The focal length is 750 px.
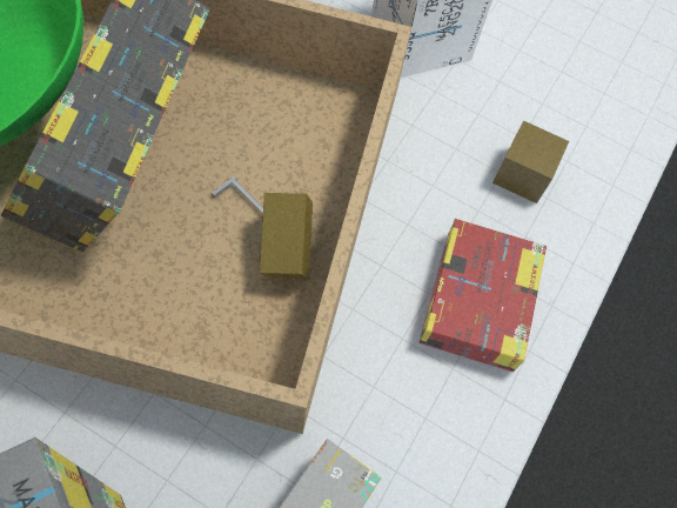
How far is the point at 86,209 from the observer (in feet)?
1.558

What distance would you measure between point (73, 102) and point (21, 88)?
0.300ft

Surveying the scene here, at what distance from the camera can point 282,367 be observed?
0.520 metres

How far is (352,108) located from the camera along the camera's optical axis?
61.6cm

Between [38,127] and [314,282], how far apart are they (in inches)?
9.88

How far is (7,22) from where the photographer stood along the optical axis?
1.838ft

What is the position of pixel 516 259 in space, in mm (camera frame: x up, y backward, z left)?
(-4, -539, -129)

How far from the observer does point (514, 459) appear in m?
0.508

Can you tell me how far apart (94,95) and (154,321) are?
0.520 ft

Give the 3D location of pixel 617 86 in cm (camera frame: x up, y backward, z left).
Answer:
(14.7, -64.9, -24.5)

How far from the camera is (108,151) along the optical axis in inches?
18.61

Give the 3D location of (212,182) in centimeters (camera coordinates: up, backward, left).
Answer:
(5.5, -57.7, 9.7)

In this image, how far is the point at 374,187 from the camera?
1.933 feet

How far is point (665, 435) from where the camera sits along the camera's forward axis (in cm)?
146.0

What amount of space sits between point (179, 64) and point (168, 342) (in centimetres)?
19.2

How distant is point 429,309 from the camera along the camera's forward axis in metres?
0.531
